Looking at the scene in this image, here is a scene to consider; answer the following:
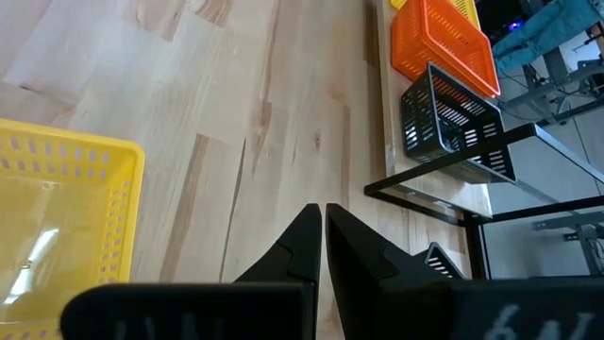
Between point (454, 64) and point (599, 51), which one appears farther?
point (599, 51)

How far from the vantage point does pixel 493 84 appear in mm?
404

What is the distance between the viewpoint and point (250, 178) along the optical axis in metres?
0.28

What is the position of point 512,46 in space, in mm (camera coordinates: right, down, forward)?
(1960, -1123, 2765)

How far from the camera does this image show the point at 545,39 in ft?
8.04

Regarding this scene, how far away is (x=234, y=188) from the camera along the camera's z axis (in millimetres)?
273

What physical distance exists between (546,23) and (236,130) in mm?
3186

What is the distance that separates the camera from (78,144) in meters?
0.18

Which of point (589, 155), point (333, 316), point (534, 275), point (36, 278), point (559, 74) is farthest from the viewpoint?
point (589, 155)

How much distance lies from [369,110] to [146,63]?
0.28 meters

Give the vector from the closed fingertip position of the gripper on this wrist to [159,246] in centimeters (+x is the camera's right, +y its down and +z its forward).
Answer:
(-11.1, 3.7, 11.6)

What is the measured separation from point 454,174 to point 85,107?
38.0 cm

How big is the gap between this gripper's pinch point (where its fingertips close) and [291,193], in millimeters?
197

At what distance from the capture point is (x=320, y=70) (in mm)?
389

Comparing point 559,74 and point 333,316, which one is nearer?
point 333,316

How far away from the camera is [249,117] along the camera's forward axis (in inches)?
12.06

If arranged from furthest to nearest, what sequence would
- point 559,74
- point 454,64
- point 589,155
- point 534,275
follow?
point 589,155
point 559,74
point 534,275
point 454,64

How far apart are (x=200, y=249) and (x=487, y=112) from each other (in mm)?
385

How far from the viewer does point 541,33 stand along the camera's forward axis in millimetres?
2510

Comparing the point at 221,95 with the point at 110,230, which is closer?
the point at 110,230

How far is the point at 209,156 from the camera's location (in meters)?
0.27

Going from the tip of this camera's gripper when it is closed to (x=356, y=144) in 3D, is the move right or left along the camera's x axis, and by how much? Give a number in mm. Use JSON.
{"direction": "right", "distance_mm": 63}

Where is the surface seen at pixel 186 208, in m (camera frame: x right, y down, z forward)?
(-0.088, 0.030, 0.245)

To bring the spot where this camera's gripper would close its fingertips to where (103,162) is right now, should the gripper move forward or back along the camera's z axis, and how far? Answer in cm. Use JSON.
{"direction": "forward", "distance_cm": 8.3}

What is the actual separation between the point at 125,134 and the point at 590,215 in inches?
122.72

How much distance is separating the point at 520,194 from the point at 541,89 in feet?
3.23

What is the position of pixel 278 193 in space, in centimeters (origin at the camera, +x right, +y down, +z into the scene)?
(-1.7, 2.1, 29.7)
